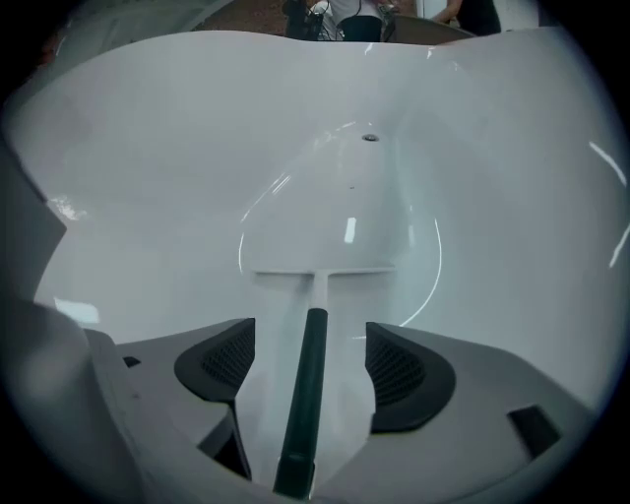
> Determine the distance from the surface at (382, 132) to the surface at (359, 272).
About 58.9 centimeters.
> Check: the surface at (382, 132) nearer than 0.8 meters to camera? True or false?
true
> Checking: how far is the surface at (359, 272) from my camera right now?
That's 25.3 centimeters.
